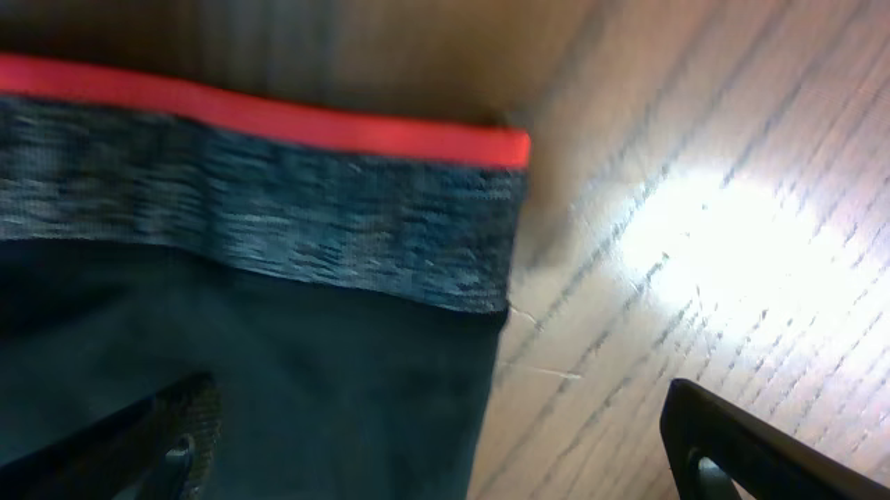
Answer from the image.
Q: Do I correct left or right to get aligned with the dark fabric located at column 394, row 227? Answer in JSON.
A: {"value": "left"}
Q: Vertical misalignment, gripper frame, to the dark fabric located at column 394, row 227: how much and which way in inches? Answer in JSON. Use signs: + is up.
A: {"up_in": 1.1}
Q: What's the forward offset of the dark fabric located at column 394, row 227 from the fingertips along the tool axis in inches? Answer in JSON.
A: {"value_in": 1.5}
